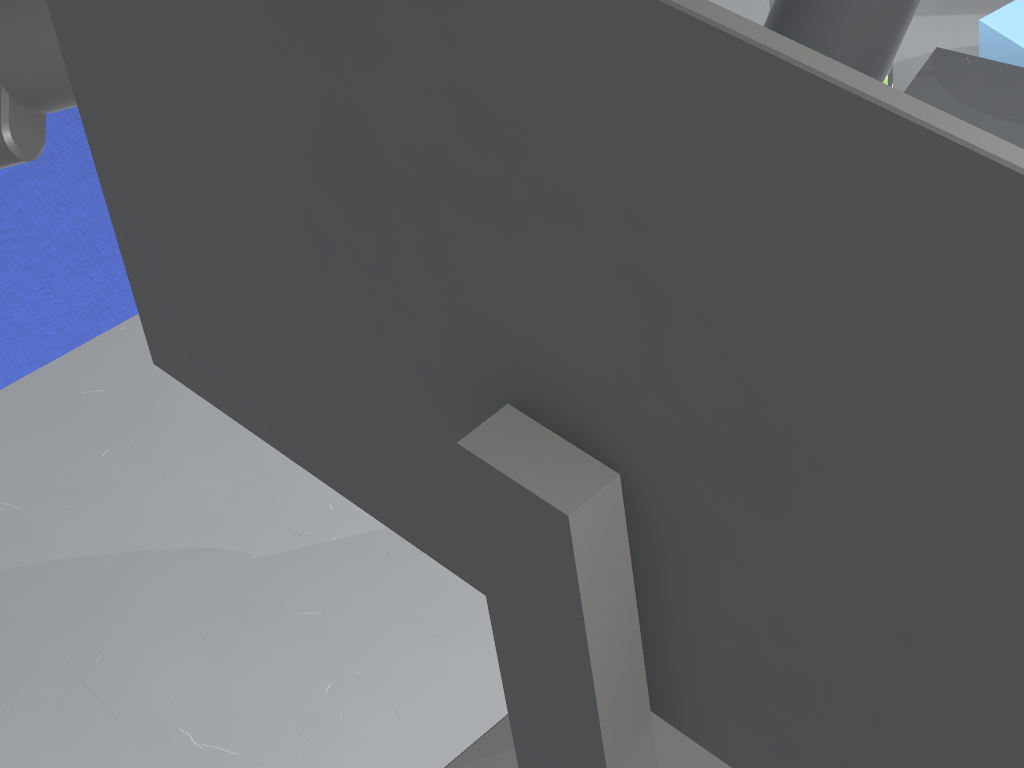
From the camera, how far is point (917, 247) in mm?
687

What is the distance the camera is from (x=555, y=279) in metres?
0.839

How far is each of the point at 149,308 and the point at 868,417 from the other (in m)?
0.446

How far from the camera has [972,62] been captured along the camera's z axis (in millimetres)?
1403

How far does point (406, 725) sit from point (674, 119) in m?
0.500

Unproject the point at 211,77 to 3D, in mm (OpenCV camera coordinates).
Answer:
(-109, -112, 941)

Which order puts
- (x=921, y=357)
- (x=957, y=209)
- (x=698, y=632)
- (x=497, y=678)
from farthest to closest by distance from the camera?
(x=497, y=678) → (x=698, y=632) → (x=921, y=357) → (x=957, y=209)

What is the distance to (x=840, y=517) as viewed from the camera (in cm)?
79.3

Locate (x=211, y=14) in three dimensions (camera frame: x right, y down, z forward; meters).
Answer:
(-0.106, -0.130, 0.913)

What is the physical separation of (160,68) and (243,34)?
0.247ft

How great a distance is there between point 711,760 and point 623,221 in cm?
40.1

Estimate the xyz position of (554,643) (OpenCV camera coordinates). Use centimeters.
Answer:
(1.5, 9.4, 93.3)

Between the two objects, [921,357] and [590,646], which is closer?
[921,357]

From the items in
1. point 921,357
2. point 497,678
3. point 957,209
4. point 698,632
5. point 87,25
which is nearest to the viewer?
point 957,209

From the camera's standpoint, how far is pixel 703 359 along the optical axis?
80.0 centimetres

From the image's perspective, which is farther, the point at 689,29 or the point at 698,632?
the point at 698,632

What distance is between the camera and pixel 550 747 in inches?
38.94

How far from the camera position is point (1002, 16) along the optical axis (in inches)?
56.18

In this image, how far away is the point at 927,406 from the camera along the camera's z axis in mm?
725

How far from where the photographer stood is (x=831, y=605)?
32.54 inches

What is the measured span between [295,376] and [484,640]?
0.219 metres

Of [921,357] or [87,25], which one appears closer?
[921,357]

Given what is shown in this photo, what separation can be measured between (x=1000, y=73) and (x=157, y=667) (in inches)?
21.81
